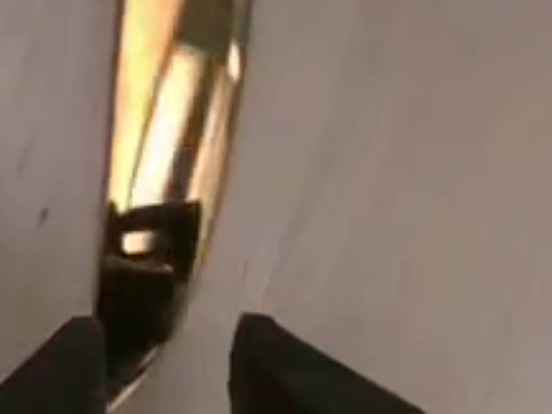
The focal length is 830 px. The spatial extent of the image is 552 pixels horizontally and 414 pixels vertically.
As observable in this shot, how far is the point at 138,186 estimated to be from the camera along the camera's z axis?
4.59 inches

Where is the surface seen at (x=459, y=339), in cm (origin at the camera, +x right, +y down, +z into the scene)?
(2.9, 2.2, 14.7)

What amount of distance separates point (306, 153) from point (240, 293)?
0.078ft

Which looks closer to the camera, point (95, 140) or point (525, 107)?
point (95, 140)

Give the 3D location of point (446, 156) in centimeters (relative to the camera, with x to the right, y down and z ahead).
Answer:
(2.7, -0.8, 14.3)

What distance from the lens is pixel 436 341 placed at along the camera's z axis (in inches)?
5.68

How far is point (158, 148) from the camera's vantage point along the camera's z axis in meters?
0.118

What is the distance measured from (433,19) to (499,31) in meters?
0.013

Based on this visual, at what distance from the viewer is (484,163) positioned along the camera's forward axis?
0.147 meters

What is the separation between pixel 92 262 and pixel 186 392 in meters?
0.025

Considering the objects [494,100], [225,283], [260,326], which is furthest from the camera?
[494,100]

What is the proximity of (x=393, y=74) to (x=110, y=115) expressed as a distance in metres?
0.047

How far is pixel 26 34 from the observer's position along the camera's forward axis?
0.109 m

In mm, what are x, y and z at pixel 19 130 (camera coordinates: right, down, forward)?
(-35, -11, 109)

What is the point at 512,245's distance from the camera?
15.1 centimetres

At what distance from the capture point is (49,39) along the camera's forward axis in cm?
11.1

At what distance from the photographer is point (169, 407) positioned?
4.80 inches

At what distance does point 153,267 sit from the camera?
0.119 metres

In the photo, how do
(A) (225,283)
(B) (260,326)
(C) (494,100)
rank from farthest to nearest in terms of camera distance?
(C) (494,100), (A) (225,283), (B) (260,326)

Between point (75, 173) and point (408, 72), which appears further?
point (408, 72)

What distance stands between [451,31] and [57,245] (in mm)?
73

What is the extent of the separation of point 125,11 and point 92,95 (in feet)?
0.041
